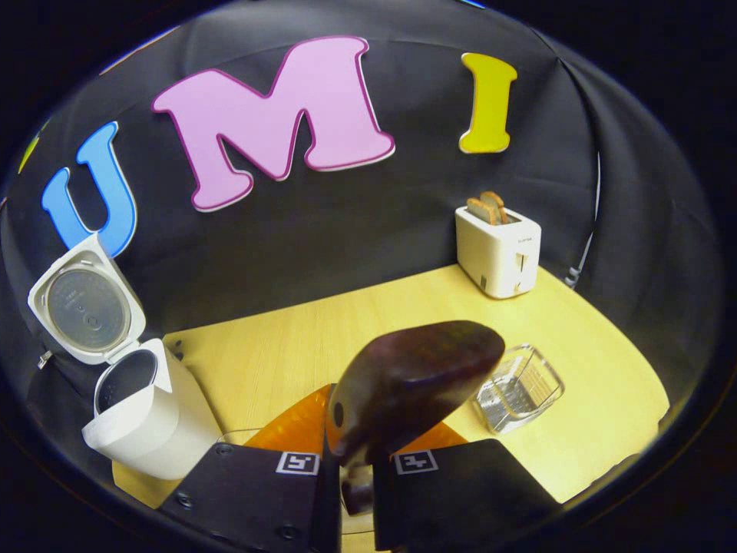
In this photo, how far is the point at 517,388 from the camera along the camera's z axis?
10.78 inches

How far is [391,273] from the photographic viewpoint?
0.587 m

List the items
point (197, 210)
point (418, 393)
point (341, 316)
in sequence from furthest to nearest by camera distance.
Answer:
1. point (341, 316)
2. point (197, 210)
3. point (418, 393)

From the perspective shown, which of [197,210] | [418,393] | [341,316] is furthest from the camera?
[341,316]

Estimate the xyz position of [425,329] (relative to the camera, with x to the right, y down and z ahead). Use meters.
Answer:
(0.015, 0.016, 0.063)

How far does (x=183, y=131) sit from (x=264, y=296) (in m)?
0.438

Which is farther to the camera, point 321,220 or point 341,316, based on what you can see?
point 341,316

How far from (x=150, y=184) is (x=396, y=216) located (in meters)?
0.484

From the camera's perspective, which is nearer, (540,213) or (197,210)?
(197,210)

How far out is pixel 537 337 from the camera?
360 mm

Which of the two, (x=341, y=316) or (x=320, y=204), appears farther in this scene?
(x=341, y=316)

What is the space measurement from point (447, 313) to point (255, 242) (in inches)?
16.12

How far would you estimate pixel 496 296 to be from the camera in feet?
1.543

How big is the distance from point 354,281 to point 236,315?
31.7cm

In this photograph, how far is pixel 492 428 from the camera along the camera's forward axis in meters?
0.233

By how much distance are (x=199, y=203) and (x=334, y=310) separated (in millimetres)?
380

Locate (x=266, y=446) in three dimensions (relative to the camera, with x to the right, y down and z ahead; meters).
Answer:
(-0.037, 0.074, 0.067)

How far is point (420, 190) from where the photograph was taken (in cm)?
46.2

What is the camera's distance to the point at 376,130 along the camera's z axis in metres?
0.344

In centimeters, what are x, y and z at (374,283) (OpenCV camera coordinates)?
(1.4, 1.8, 59.3)

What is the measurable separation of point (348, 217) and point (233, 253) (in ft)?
0.791

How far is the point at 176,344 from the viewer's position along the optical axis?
50.3 cm

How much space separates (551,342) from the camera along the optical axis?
0.338 metres
